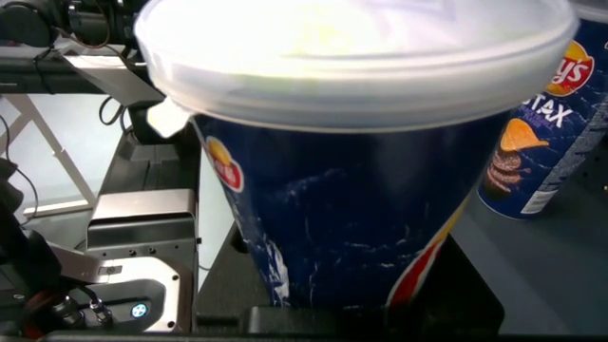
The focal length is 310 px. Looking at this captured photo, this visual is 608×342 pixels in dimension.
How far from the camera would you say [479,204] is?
0.321 meters

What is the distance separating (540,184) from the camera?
10.78 inches

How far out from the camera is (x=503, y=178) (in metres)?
0.291

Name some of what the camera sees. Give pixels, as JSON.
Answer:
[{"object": "tilted blue can", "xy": [351, 218]}]
